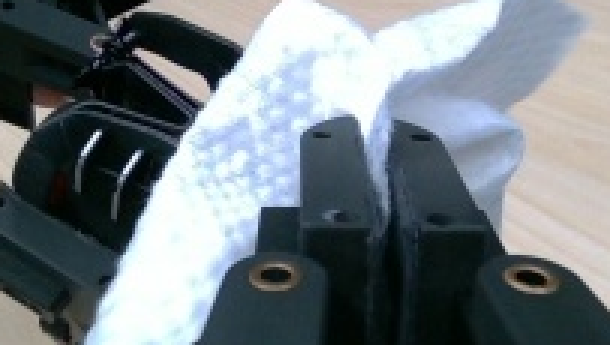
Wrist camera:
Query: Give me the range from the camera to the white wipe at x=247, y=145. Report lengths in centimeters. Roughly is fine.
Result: approx. 10 centimeters
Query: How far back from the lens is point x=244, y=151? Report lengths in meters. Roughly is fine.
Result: approx. 0.10 meters
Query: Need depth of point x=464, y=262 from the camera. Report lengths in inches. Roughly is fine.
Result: approx. 3 inches
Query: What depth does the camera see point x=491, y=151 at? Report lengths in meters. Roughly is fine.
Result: approx. 0.12 meters
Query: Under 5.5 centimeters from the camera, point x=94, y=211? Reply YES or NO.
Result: NO
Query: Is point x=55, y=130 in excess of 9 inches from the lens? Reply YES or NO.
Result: NO
